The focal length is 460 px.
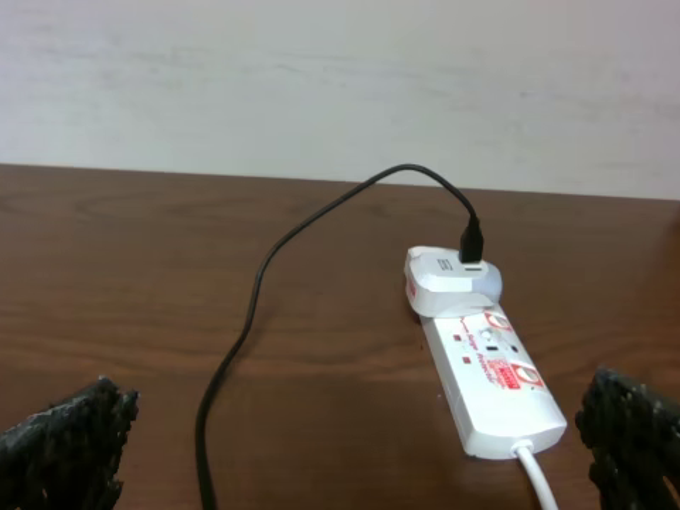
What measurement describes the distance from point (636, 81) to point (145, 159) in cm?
62.8

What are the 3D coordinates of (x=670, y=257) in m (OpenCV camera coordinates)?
(0.376, 0.002, 0.516)

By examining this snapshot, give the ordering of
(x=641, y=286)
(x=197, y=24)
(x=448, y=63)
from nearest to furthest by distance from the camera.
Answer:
(x=641, y=286) < (x=197, y=24) < (x=448, y=63)

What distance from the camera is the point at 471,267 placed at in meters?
0.357

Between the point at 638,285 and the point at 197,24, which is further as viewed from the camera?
the point at 197,24

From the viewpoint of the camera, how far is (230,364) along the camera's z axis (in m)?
0.330

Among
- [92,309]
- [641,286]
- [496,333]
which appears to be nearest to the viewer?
[496,333]

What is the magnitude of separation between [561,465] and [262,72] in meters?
0.490

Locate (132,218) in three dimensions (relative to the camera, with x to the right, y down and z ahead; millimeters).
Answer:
(-225, -39, 498)

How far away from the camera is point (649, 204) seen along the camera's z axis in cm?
63.9

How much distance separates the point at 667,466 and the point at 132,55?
1.969ft

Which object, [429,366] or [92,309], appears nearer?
[429,366]

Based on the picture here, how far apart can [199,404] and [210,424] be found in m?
0.018

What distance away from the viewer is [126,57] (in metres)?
0.527

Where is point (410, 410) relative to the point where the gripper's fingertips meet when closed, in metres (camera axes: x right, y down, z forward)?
(0.047, 0.069, 0.213)

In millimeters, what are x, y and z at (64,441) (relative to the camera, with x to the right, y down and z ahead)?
(-46, 31, 76)

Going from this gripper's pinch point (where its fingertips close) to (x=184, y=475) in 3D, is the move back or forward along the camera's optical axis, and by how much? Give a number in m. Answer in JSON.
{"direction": "forward", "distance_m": 0.162}

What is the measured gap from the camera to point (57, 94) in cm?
54.4

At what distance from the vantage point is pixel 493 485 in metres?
0.265

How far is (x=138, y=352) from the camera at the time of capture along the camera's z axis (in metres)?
0.334

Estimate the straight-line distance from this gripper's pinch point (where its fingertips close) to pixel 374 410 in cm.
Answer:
22.3

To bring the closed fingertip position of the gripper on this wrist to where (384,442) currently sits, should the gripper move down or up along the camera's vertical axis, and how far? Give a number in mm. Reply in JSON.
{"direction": "down", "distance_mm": 82}

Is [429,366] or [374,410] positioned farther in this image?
[429,366]

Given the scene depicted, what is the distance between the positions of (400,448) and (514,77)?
0.469 metres

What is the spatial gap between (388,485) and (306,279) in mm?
206

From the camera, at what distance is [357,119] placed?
1.894 ft

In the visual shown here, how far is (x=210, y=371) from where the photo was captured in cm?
32.3
